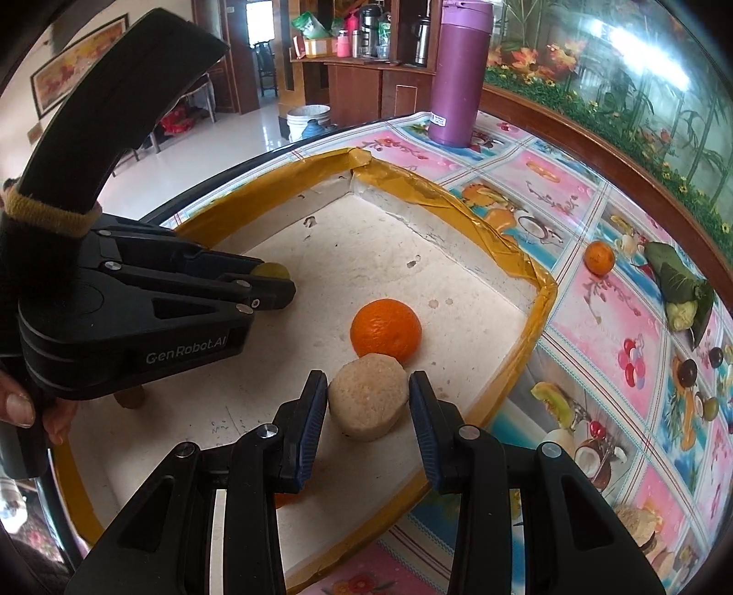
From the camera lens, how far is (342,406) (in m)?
0.108

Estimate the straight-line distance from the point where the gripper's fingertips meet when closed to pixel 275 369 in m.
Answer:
0.052

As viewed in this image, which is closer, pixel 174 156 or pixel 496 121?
pixel 496 121

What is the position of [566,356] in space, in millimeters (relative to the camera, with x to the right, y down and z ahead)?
(133, 34, 149)

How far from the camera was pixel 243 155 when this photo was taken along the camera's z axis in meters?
1.931

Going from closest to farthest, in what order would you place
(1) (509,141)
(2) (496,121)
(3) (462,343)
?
1. (3) (462,343)
2. (1) (509,141)
3. (2) (496,121)

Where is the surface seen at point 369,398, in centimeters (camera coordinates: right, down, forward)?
(0.2, 3.7, 10.8)

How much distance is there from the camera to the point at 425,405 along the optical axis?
9.1cm

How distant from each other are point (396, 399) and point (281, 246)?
0.457ft

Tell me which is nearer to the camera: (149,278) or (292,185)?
(149,278)

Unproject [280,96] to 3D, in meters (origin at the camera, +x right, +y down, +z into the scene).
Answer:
(-0.667, -1.665, 1.712)

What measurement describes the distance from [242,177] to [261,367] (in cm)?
21.5

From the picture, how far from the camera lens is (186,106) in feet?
8.381

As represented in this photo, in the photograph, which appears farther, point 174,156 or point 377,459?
point 174,156

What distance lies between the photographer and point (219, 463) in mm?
63

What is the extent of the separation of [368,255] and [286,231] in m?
0.066

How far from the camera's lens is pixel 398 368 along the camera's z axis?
0.117m

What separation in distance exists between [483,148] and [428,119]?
0.322ft

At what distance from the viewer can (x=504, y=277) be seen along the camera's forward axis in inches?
6.44

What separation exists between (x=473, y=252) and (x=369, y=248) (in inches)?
2.80

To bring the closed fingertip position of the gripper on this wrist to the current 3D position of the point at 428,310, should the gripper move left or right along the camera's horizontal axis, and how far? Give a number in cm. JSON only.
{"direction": "right", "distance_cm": 3.7}

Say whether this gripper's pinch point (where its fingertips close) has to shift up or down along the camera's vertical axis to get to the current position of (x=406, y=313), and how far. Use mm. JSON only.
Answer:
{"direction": "up", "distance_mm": 33}

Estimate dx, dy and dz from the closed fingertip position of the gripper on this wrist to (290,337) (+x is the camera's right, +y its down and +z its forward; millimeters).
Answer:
(-44, -18, 28)

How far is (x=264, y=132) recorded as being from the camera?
224.4 centimetres

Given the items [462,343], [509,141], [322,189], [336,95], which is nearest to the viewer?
[462,343]

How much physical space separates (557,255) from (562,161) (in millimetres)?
229

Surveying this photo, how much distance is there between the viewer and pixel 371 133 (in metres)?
0.315
